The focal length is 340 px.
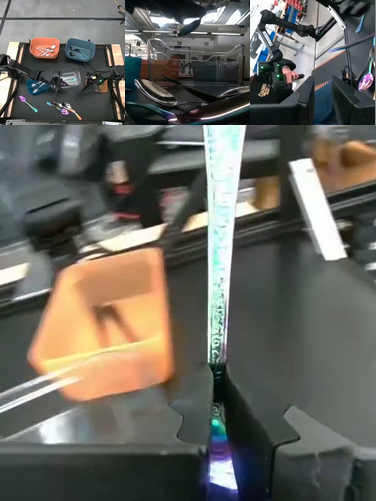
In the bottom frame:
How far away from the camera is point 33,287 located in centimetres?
52.8

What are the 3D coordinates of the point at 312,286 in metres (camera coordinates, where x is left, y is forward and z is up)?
(-0.160, 0.440, 0.035)

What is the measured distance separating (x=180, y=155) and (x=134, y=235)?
0.33 meters

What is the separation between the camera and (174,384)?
35.1 cm

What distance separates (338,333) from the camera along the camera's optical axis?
36.6 cm

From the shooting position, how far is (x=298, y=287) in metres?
0.44

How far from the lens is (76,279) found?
441 mm

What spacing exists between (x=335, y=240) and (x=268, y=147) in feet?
1.15

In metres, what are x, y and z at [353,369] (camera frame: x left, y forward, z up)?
(-0.160, 0.326, -0.055)

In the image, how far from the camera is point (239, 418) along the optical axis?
7.8cm

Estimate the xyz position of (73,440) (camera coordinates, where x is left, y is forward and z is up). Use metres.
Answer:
(0.109, 0.318, -0.122)

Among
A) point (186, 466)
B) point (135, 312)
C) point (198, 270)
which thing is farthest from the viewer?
point (198, 270)

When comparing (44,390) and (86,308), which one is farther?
(86,308)

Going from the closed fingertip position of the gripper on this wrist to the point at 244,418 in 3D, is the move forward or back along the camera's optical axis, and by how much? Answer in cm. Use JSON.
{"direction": "back", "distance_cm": 3.4}

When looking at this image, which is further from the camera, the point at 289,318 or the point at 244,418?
the point at 289,318

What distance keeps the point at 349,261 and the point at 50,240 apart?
0.42m

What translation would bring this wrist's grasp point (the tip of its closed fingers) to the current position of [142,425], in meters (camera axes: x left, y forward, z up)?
(0.052, 0.209, -0.086)

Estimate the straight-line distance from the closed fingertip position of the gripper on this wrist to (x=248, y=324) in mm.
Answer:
301

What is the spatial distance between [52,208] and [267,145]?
50.0 centimetres

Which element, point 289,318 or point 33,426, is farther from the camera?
point 289,318

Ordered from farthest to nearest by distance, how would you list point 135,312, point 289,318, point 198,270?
point 198,270
point 135,312
point 289,318

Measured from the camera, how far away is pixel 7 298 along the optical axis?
0.53 metres

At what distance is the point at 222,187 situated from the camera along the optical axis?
0.08 m

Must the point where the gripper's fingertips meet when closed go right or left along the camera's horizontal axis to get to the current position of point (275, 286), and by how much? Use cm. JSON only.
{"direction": "right", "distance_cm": 10.8}

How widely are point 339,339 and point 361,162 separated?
825mm

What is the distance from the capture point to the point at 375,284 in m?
0.41

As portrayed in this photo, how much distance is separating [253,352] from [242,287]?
125mm
